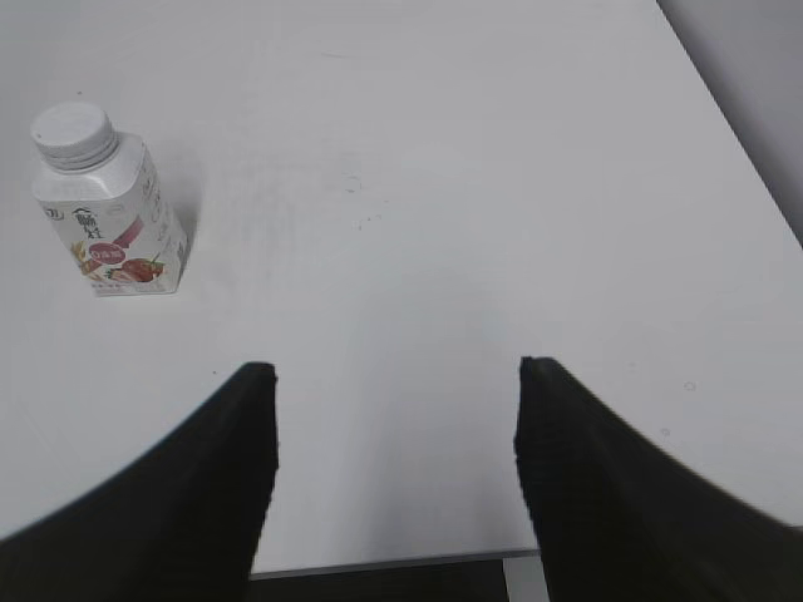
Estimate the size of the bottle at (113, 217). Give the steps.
Real size ~ 13.5 cm
Edges: (58, 106), (152, 294)
Apparent size = sqrt((152 - 58)**2 + (294 - 106)**2) = 210 px
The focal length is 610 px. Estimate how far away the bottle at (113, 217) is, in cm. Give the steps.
Distance = focal length * real size / apparent size = 610 * 13.5 / 210 = 39.2 cm
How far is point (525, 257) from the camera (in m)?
0.450
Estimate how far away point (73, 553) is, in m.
0.063
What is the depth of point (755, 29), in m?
0.552
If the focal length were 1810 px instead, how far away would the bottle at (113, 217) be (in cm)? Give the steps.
Distance = focal length * real size / apparent size = 1810 * 13.5 / 210 = 116.4 cm
